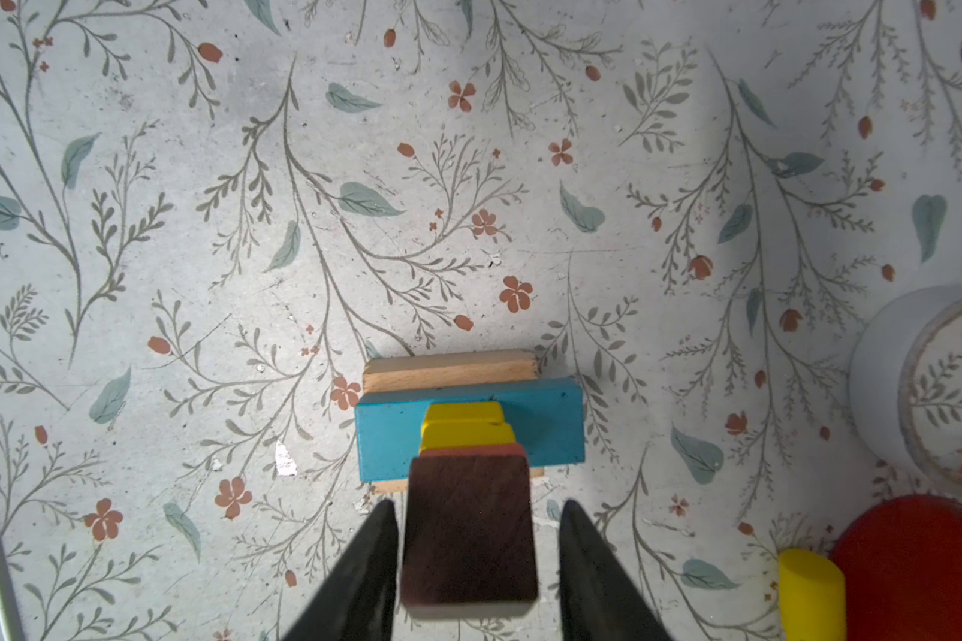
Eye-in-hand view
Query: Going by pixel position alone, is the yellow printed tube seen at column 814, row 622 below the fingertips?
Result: yes
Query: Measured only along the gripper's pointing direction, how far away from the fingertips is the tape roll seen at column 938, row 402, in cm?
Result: 9.9 cm
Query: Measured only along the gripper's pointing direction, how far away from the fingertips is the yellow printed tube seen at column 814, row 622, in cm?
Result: 4.0 cm
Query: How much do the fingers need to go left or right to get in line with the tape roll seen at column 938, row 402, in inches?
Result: 9.5 in right
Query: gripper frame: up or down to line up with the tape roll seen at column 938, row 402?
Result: down
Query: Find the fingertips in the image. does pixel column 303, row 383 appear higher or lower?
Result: higher
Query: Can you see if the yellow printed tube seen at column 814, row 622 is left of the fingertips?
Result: no
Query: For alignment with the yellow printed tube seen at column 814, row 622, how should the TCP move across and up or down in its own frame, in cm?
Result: 15.8 cm right, then 12.6 cm down
